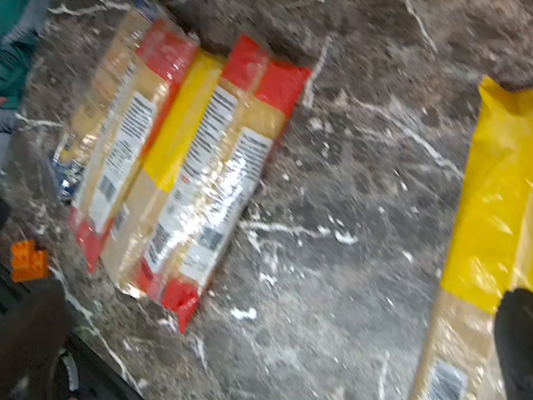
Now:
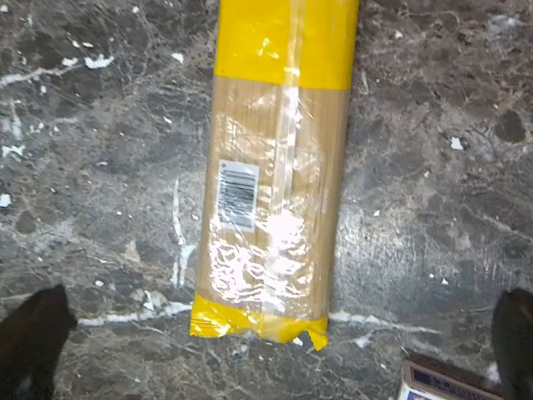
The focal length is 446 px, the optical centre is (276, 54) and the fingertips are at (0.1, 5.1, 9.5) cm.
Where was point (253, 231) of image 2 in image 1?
out of view
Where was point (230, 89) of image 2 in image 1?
[453, 304]
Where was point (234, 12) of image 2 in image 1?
[466, 248]
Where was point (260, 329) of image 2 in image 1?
out of view
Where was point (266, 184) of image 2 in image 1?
[471, 393]
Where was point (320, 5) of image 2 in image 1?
out of view
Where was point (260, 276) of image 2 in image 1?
out of view
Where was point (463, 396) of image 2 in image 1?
out of view
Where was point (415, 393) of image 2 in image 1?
out of view
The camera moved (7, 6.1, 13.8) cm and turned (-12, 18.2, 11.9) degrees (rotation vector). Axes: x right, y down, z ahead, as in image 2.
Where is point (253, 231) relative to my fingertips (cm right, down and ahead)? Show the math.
In image 1: out of view, so can't triangulate
Depth by eye ~ 25.9 cm
Right of the camera ~ -1.3 cm
Down from the camera ~ 9.5 cm
From the fingertips = (right, down, depth) - fingertips = (-1.3, 9.5, 25.9) - (0.1, 5.1, 9.5) = (-1.4, 4.4, 16.4) cm
Between the fingers? no
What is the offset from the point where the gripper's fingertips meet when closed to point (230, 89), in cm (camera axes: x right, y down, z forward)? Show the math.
In image 1: (453, 304)
Lens distortion: small
With the camera's turn undone = (453, 304) rotated by (12, -18.2, -11.9) degrees = (327, 158)
Disparity in x = 327 - 230 = 97 px
Pixels from centre = 327 - 276 = 51 px
Depth = (focal length * move right - pixels from centre * move ahead) / disparity = (446 * 7 - 51 * 13.8) / 97 = (3122 - 703.8) / 97 = 2418.2 / 97 = 24.9 cm
Right of the camera ~ -2.6 cm
Down from the camera ~ 1.8 cm
From the fingertips = (right, down, depth) - fingertips = (-2.6, 1.8, 24.9) - (0.1, 5.1, 9.5) = (-2.7, -3.3, 15.4) cm
Between the fingers? no
